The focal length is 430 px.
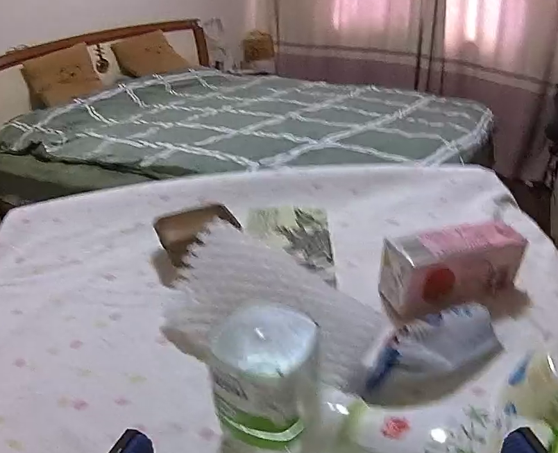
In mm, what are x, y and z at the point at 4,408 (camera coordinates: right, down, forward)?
(-194, 111, 230)

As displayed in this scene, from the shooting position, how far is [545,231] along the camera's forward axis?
6.846 ft

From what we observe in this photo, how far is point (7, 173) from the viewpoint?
1.625 metres

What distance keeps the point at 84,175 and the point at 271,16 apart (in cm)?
267.4

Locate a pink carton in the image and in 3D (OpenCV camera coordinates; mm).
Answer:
[451,261], at (124, 22, 291)

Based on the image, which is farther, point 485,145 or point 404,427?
point 485,145

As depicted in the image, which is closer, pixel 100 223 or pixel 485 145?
pixel 100 223

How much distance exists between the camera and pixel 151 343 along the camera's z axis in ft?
0.936

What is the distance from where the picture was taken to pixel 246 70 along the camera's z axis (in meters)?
3.556

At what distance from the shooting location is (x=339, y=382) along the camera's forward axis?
9.21 inches

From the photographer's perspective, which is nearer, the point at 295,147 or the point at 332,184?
the point at 332,184

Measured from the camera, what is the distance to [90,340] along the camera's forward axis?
291 millimetres

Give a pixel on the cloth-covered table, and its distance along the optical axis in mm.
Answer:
(48,347), 283 mm

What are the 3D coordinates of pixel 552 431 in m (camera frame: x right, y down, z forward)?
(0.123, 0.087, 0.146)

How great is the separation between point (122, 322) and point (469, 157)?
4.594 ft

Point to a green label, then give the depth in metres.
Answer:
[263, 428], 0.185 metres

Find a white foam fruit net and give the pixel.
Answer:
(257, 278)

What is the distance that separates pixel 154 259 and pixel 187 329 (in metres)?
0.113

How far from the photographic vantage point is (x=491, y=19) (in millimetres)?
2522

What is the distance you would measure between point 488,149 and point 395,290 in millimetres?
1885

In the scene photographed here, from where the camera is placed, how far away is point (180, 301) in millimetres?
293
